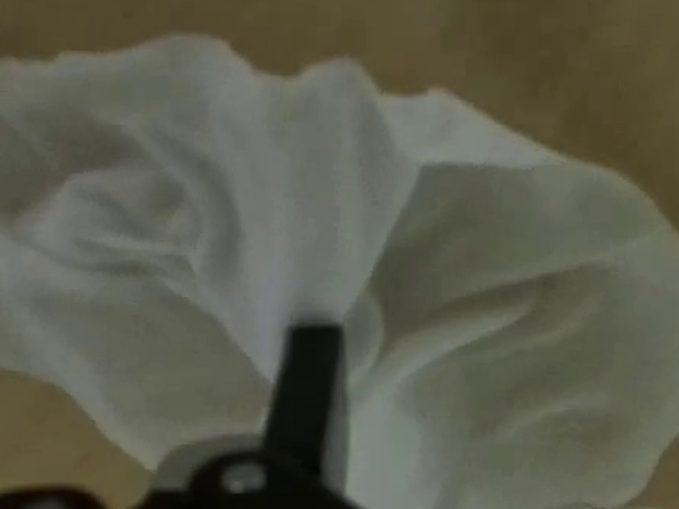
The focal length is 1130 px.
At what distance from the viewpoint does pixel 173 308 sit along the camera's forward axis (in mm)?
179

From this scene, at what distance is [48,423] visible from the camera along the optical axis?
205 millimetres

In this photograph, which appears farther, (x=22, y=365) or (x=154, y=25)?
(x=22, y=365)

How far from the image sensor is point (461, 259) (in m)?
0.167

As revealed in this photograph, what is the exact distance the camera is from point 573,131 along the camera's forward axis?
0.519 feet

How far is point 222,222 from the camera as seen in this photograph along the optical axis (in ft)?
0.541

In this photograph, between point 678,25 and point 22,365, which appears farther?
point 22,365

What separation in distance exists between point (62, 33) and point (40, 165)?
22 mm

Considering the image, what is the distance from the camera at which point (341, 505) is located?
111 mm

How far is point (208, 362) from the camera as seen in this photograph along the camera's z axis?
0.600 feet

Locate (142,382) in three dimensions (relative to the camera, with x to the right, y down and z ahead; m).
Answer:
(-0.031, 0.021, 0.186)

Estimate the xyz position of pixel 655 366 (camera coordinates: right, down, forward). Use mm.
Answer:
(51, 18, 177)

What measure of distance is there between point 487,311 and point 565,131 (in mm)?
31

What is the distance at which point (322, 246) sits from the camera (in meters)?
0.161

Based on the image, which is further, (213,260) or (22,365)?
(22,365)

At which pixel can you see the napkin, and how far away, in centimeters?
[456, 306], 17.2 centimeters

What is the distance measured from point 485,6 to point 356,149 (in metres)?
0.026

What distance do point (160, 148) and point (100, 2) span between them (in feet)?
0.070
